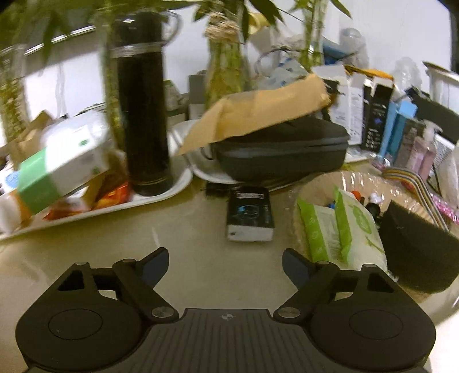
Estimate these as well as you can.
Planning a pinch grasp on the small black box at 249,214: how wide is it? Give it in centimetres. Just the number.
4.6
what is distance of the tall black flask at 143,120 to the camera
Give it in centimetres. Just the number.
21.9
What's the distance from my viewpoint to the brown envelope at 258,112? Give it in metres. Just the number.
0.233
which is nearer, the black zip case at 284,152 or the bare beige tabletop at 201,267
bare beige tabletop
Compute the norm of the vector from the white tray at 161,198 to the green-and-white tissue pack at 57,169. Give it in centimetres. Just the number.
13.3
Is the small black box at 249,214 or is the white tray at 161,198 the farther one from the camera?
white tray
